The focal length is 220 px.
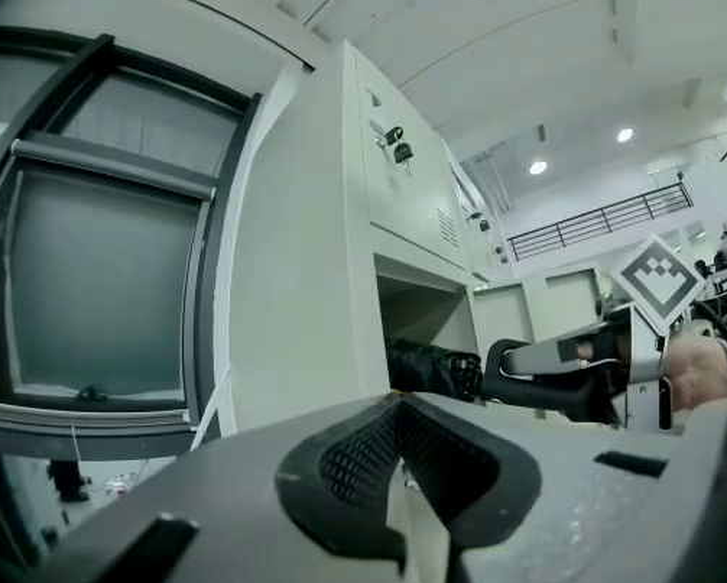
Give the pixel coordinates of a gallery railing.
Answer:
[596,224]

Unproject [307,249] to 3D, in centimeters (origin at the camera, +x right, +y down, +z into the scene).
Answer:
(-5.6, -4.1, 21.4)

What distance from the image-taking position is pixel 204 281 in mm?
641

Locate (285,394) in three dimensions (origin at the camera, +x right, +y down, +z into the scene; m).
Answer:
(-0.086, 0.111, 0.223)

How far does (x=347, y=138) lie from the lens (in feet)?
0.675

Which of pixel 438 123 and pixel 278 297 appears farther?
pixel 438 123

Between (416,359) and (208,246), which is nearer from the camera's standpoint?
(416,359)

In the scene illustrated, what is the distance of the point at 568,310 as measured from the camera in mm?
283

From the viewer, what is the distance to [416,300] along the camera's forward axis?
45.1 centimetres

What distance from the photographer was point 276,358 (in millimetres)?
244

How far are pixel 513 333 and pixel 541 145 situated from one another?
5.784m

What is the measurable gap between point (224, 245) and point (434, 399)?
0.796 m

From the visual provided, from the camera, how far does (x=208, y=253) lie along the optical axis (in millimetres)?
665

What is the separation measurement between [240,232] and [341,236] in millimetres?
397

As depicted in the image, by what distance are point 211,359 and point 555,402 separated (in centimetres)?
79.0

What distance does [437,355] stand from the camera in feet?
0.729

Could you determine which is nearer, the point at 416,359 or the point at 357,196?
the point at 357,196

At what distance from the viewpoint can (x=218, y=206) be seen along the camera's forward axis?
71.4 centimetres
